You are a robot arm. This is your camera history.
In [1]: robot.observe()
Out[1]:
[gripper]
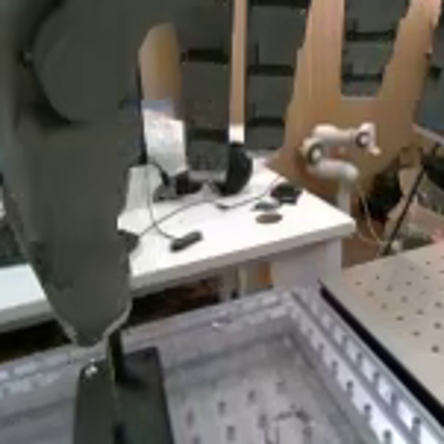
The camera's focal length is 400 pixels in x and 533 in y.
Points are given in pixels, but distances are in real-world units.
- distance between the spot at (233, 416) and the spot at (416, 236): 2.248 m.
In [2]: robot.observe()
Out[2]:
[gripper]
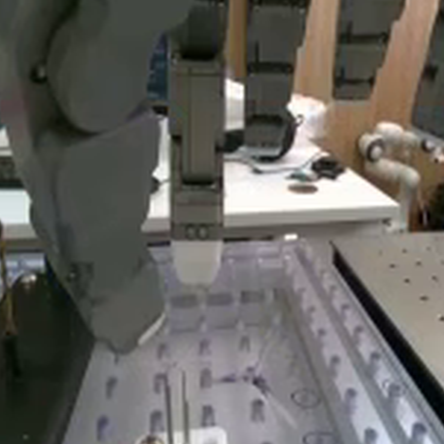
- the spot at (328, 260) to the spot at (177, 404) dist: 0.180 m.
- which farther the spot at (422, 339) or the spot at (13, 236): The spot at (13, 236).
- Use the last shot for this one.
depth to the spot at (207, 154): 0.136 m.
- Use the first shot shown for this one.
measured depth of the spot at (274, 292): 0.452 m.
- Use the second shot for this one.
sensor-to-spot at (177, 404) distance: 0.204 m.
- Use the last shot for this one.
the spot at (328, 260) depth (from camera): 0.337 m.
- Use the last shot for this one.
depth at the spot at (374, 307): 0.284 m.
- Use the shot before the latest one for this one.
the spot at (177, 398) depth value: 0.327 m.
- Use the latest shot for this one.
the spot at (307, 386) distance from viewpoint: 0.211 m.
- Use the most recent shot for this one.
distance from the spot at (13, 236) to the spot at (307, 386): 0.561 m.
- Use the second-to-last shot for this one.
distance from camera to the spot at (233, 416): 0.302 m.
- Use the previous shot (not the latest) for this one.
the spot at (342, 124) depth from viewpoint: 3.032 m.
